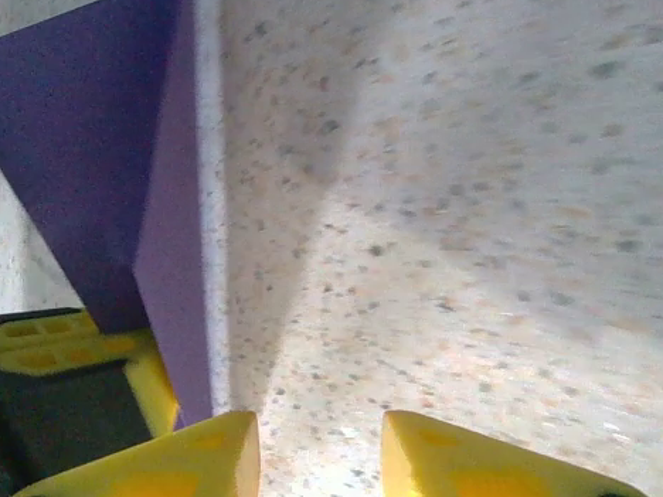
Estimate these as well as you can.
### Not the pixel distance, the real one: how far is pixel (x=201, y=108) from pixel (x=553, y=414) in meters?
0.142

### Estimate the real-world distance between pixel (x=480, y=116) and the counter at (x=493, y=172). Measure in meters.
0.013

### State how much farther from the camera pixel (x=553, y=414) is than pixel (x=655, y=203). Measure in meters.
0.023

### How long would a straight line from pixel (x=221, y=37) to pixel (x=655, y=203) be in meters?
0.132

### Judge whether the counter at (x=493, y=172) lies more than 0.3 metres away from the camera.
no

